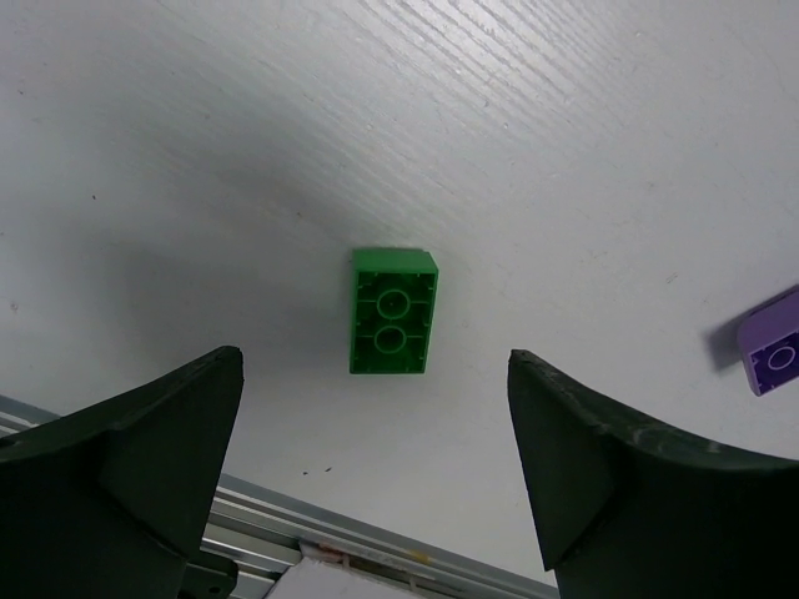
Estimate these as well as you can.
Would pushing the green lego at (x=395, y=277) to the right, as seen from the camera, move it toward the purple brick at (x=769, y=330)?
Answer: yes
Knock the purple brick at (x=769, y=330) into the green lego at (x=395, y=277): which way does the green lego at (x=395, y=277) go on camera, left or right?
Answer: left
